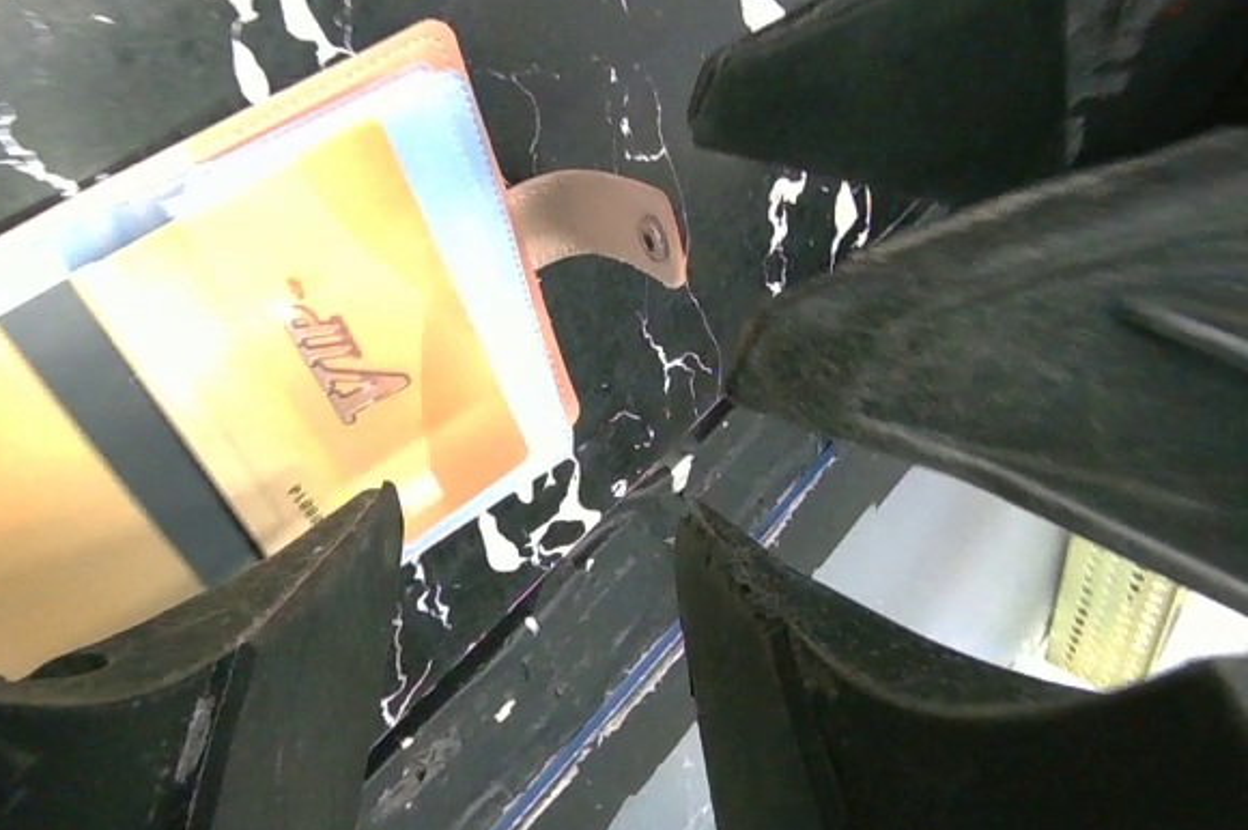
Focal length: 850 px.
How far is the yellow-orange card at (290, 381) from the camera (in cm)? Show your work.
Real span ~ 6.3 cm
Edges: (184, 438), (458, 292)
Span in pixels = sqrt((458 - 184)**2 + (438 - 292)**2) = 310 px
Distance = focal length * real span / span in pixels = 850 * 6.3 / 310 = 17.3 cm
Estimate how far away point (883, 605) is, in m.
0.45
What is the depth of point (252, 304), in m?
0.15
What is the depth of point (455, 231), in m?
0.18
